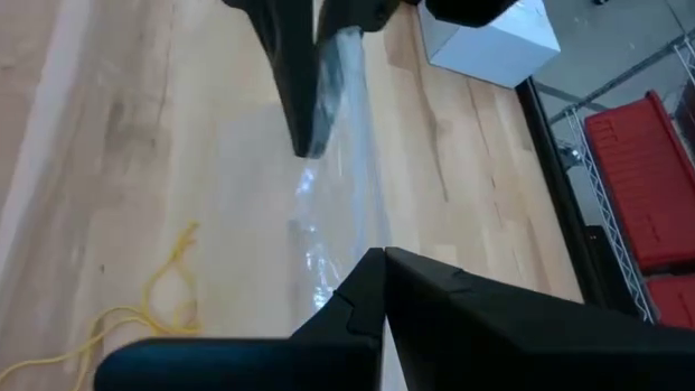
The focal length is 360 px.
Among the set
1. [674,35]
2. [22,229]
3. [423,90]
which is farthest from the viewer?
[674,35]

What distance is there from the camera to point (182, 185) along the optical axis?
271 millimetres

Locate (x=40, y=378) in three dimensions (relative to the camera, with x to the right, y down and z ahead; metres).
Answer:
(-0.169, 0.101, 0.197)

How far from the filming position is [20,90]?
9.78 inches

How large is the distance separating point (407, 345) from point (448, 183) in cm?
33.4

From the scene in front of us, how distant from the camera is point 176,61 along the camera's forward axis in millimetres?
309

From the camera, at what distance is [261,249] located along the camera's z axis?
0.915 ft

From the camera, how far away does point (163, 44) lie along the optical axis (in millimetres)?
310

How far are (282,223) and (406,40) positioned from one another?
0.307m

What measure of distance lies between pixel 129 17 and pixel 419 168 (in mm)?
300

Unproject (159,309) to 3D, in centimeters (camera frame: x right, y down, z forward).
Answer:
(-12.3, 7.4, 23.4)

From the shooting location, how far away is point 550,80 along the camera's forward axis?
2.219 meters

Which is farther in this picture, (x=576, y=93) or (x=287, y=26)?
(x=576, y=93)

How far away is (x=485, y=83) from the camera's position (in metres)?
0.506

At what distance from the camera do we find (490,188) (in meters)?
0.426

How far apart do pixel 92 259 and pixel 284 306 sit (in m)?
0.130

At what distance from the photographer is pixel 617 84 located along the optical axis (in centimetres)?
117.0

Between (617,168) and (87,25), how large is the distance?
1429 millimetres

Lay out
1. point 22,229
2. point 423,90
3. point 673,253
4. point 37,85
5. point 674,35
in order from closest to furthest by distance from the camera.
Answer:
point 22,229
point 37,85
point 423,90
point 673,253
point 674,35

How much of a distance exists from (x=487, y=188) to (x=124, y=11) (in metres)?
0.400

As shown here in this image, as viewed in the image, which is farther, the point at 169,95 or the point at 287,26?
the point at 169,95

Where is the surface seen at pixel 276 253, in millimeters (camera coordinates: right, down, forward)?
(-55, 46, 283)

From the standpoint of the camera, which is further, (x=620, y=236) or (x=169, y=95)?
(x=620, y=236)
